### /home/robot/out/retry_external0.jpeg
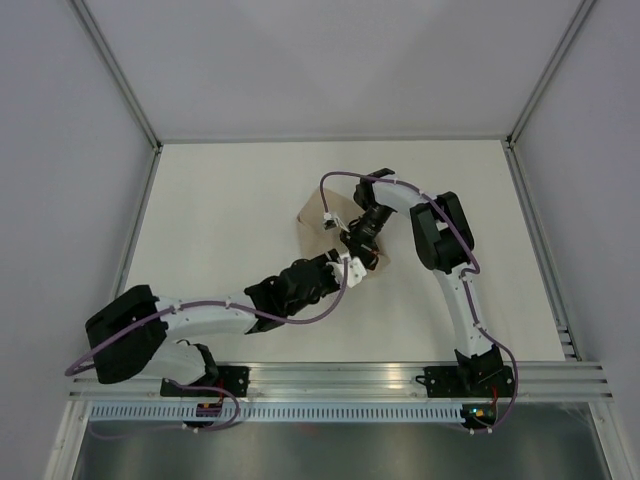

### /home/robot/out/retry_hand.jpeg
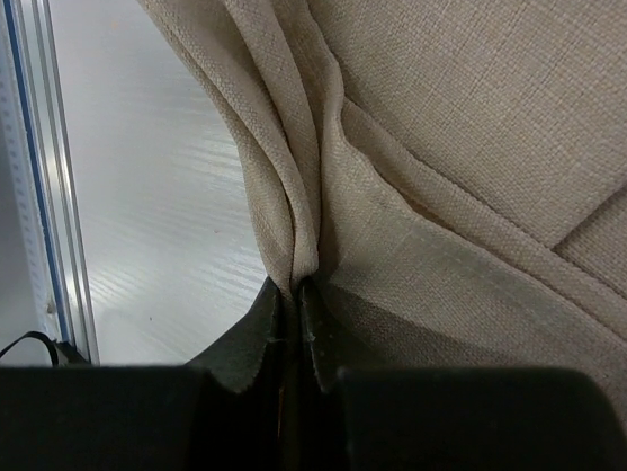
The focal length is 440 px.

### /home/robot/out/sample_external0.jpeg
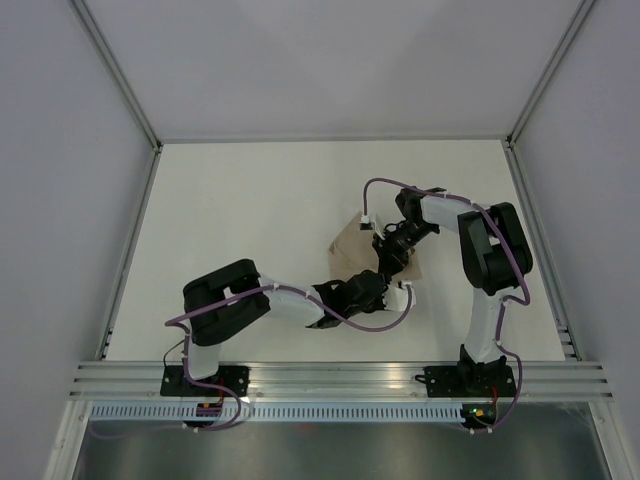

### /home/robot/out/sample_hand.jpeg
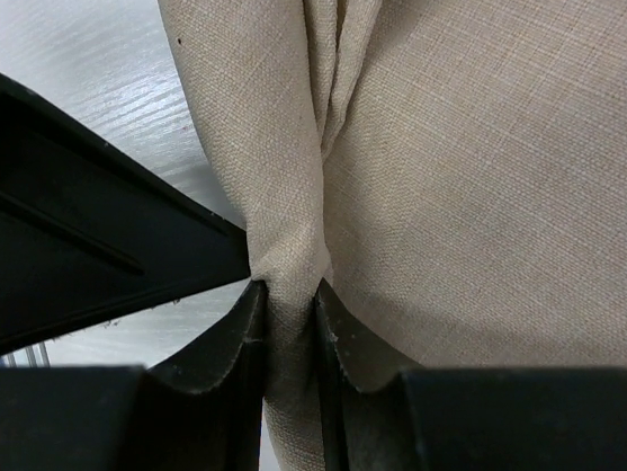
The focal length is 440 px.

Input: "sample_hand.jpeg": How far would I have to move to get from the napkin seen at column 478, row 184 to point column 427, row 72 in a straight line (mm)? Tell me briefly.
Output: 34 millimeters or so.
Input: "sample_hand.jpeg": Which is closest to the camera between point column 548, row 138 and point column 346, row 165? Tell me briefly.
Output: Point column 548, row 138 is closer.
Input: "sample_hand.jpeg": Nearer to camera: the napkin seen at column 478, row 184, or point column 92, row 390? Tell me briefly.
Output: It's point column 92, row 390.
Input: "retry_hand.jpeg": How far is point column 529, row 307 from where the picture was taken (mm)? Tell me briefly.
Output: Close to 102 millimeters.
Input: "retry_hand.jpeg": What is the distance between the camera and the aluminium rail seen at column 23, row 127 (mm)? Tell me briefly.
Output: I'd say 326 millimeters.
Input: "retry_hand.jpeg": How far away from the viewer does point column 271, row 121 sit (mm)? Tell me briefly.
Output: It's roughly 129 millimeters from the lens.
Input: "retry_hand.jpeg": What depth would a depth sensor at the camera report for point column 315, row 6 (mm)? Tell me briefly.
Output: Around 128 millimeters.
